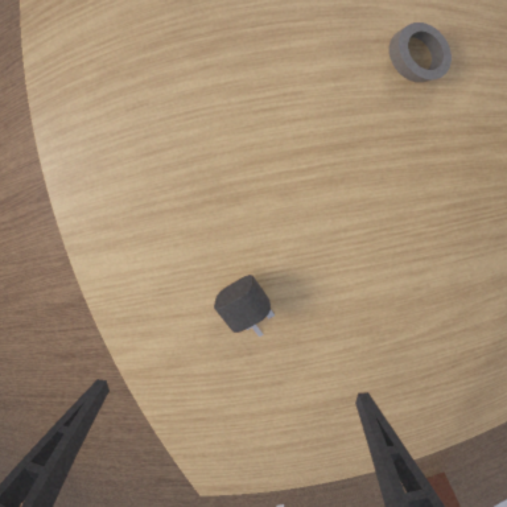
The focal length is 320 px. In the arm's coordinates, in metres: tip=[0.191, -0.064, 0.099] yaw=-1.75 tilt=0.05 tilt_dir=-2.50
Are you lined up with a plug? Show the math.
Plug: at (243, 305)
Where the gripper would land: (241, 246)
Gap right in the image ≈ 0.003 m
Gap up in the image ≈ -0.034 m
Image right, in the arm's axes = (cos(yaw), sin(yaw)) = (cos(-1.75), sin(-1.75)) = (-0.178, -0.984)
Image up, in the arm's axes = (-sin(yaw), cos(yaw)) = (0.984, -0.178)
Move = gap right * image right + gap up * image up = 0.003 * (-0.178, -0.984) + (-0.034) * (0.984, -0.178) = (-0.034, 0.003) m
New position = tip + move = (0.191, -0.064) + (-0.034, 0.003) = (0.157, -0.061) m
Length of the move = sqrt((-0.034)^2 + 0.003^2) = 0.034 m
Lined up (within 0.02 m)? 0.034 >= 0.02, so no
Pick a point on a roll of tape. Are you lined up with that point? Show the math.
Roll of tape: at (433, 46)
Where the gripper would land: (241, 246)
Gap right in the image ≈ 0.147 m
Gap up in the image ≈ 0.175 m
Image right, in the arm's axes = (cos(yaw), sin(yaw)) = (cos(-1.75), sin(-1.75)) = (-0.178, -0.984)
Image up, in the arm's axes = (-sin(yaw), cos(yaw)) = (0.984, -0.178)
Move = gap right * image right + gap up * image up = 0.147 * (-0.178, -0.984) + 0.175 * (0.984, -0.178) = (0.146, -0.176) m
New position = tip + move = (0.191, -0.064) + (0.146, -0.176) = (0.337, -0.240) m
Length of the move = sqrt(0.146^2 + (-0.176)^2) = 0.229 m
Lined up (within 0.02 m)? 0.229 >= 0.02, so no
